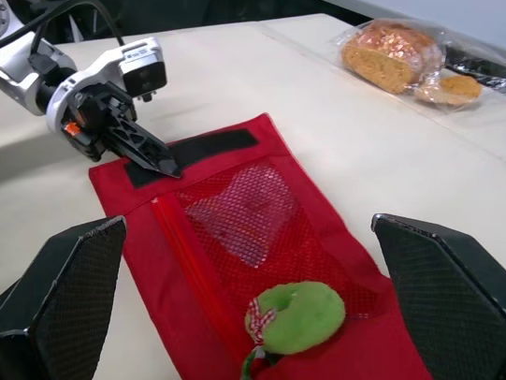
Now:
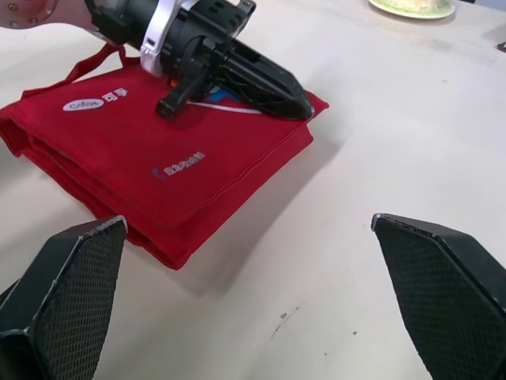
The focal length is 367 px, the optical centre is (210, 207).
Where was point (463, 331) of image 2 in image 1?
on the gripper
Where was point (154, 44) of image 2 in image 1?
moved
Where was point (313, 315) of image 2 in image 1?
out of view
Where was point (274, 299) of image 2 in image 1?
out of view
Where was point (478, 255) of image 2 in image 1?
on the gripper
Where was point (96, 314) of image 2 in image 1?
on the gripper
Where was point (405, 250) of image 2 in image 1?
on the gripper
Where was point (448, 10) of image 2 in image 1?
out of view
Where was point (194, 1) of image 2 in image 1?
moved
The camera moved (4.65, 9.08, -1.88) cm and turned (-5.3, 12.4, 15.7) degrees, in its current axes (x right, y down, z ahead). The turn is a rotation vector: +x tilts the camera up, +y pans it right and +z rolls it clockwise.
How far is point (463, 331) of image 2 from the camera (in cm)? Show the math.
Same point in image 1: it moves with the camera, so can't triangulate
Depth: about 6.6 cm
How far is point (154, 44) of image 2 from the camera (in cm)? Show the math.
Same point in image 1: it moved, so can't triangulate
Depth: about 23.4 cm
